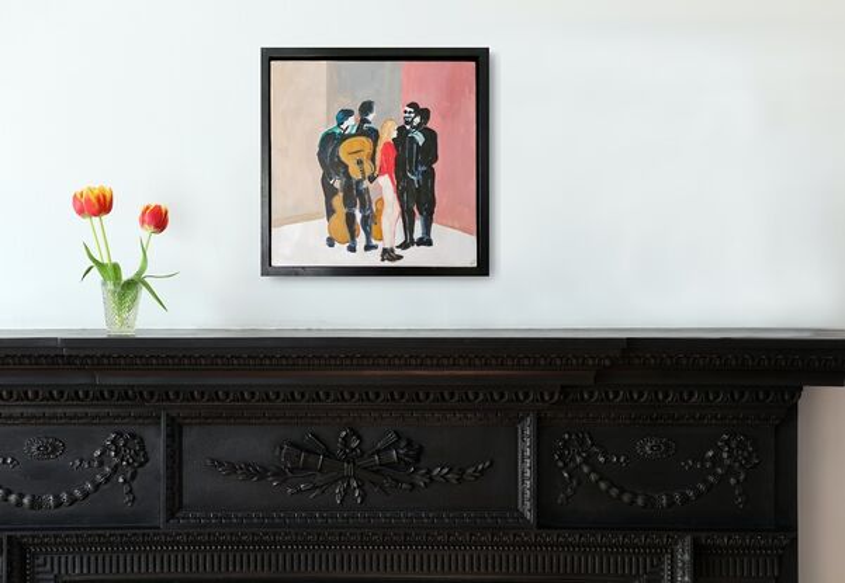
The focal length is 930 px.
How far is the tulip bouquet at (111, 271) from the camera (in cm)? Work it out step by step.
Edge pixels: (109, 186), (127, 335)
Actual size: about 32.6 cm
Apparent size = sqrt((127 - 109)^2 + (335 - 186)^2) = 150 px
Depth = focal length * actual size / apparent size = 930 * 32.6 / 150 = 202.1 cm
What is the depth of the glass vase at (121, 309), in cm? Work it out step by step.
Edge pixels: (110, 283), (110, 335)
Actual size: about 11.2 cm
Apparent size = 335 - 283 = 52 px
Depth = focal length * actual size / apparent size = 930 * 11.2 / 52 = 200.3 cm
